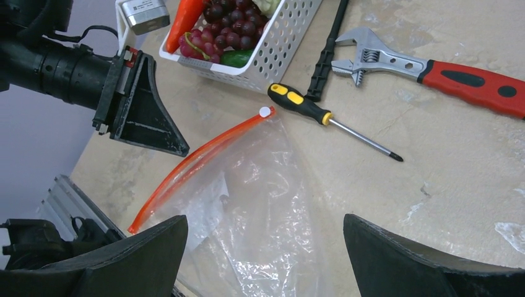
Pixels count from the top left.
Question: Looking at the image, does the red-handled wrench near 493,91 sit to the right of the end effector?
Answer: Yes

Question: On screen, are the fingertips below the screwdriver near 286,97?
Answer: Yes

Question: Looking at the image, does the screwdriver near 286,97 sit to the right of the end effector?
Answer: Yes

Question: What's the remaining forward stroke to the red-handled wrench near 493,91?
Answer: 14.7 centimeters

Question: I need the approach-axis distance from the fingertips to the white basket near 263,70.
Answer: 26.1 centimeters

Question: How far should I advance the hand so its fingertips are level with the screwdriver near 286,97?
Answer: 23.2 centimeters

